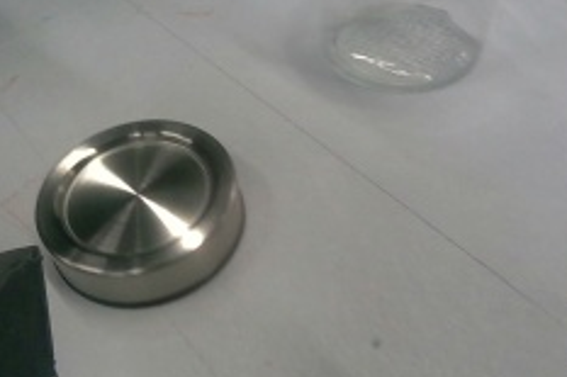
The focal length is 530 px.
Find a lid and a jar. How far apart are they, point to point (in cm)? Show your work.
Lid: at (142, 207), depth ≈ 18.4 cm
Jar: at (405, 25), depth ≈ 26.6 cm
Gap across the image ≈ 14.9 cm
Depth gap = 26.6 - 18.4 = 8.2 cm
Total distance = √(gap across the image² + depth gap²) = √(14.9² + 8.2²) = 17.0 cm
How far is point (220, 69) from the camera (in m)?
0.255
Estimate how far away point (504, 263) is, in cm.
18.1
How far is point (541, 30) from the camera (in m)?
0.257
